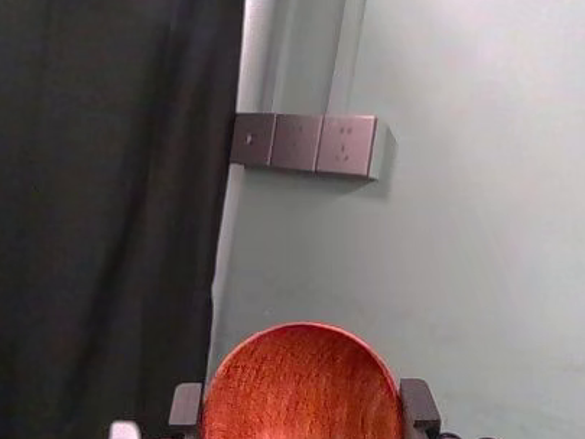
Please identify which of pixel (551, 65) and pixel (74, 192) is nearest the camera.
1) pixel (551, 65)
2) pixel (74, 192)
Answer:
1) pixel (551, 65)
Estimate how far pixel (74, 192) lies from pixel (257, 205) in the physical scene.
1) 29.5 cm
2) 14.6 cm
3) 10.3 cm
4) 20.8 cm
Answer:
1) 29.5 cm
What's the distance to pixel (80, 243) from the camera position?
1) 153.2 cm
2) 85.4 cm
Answer:
2) 85.4 cm
Along the viewing direction, how far away is pixel (387, 243)?
1) 44.6 cm
2) 82.1 cm
3) 277.2 cm
4) 150.8 cm
Answer:
2) 82.1 cm
How far from pixel (387, 243) is pixel (57, 25)?
1) 56.6 cm
2) 142.5 cm
3) 226.2 cm
4) 89.8 cm
Answer:
1) 56.6 cm
